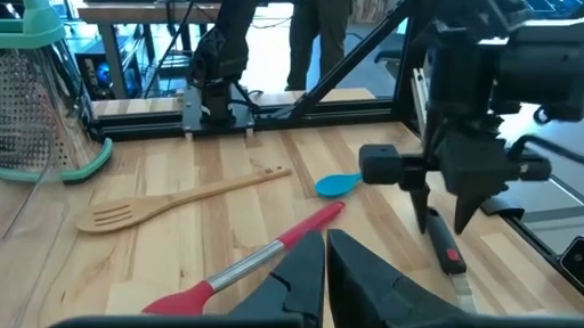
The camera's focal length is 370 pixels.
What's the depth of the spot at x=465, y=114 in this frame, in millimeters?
Depth: 341 millimeters.
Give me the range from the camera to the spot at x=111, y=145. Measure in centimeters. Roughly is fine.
Depth: 59 centimeters.
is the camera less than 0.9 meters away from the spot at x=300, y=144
yep
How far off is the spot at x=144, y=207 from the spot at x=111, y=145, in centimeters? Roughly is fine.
Straight line: 17 centimeters.
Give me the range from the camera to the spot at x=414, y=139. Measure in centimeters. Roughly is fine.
Approximately 69 centimeters.
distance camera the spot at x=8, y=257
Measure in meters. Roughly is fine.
That's 0.41 meters.
